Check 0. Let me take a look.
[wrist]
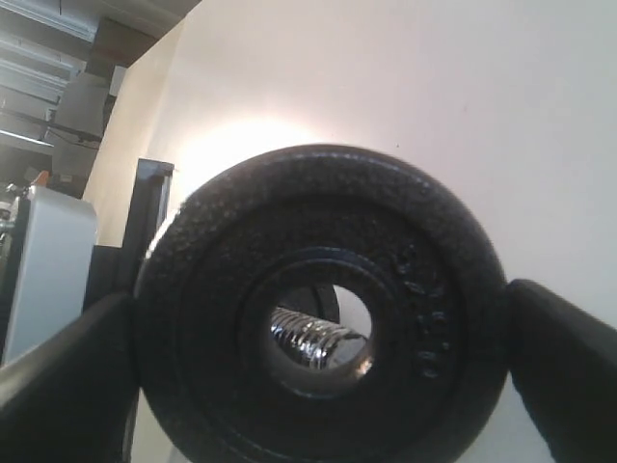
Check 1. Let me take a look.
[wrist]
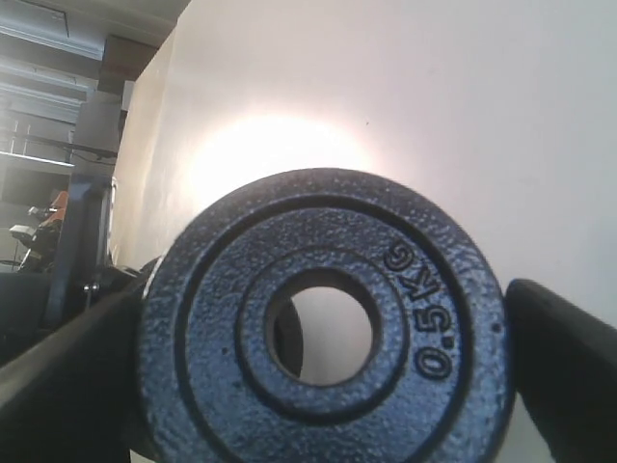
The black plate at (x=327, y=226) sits 9.9 centimetres from the camera.
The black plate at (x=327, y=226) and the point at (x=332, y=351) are 11.8 centimetres apart.
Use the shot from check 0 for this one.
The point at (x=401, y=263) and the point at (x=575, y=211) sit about 9.6 centimetres from each other.
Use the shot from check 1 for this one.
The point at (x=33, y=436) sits 6.3 centimetres from the camera.
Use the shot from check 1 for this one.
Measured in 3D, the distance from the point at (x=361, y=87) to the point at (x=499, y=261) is 11.7 centimetres.
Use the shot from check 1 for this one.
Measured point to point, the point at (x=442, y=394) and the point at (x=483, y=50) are 11.9 centimetres apart.
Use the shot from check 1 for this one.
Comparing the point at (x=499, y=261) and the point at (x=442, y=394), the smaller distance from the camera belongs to the point at (x=442, y=394).
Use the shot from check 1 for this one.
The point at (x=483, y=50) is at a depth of 16.1 centimetres.
